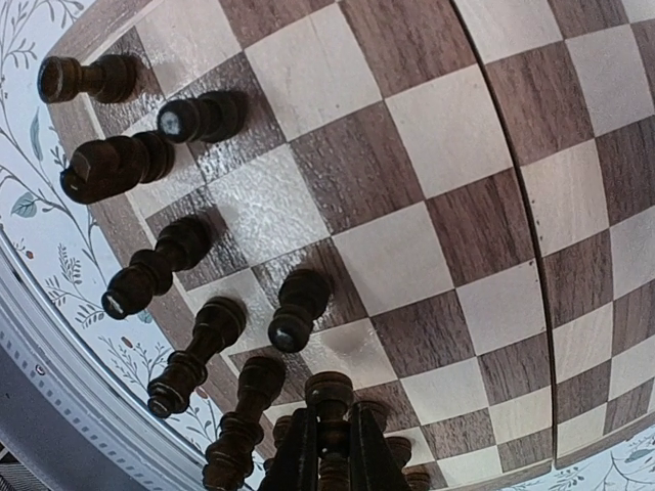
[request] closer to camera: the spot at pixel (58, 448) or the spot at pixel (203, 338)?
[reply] The spot at pixel (203, 338)
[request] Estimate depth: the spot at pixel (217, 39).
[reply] Around 8.7 centimeters
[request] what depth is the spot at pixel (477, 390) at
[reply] Around 11.9 centimeters
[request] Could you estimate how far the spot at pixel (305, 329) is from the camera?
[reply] Around 9.0 centimeters
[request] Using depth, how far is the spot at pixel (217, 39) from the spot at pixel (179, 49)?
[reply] Around 1.3 centimeters
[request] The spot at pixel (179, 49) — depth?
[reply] Around 8.9 centimeters
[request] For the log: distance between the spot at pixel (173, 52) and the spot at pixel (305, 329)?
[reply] Around 9.1 centimeters
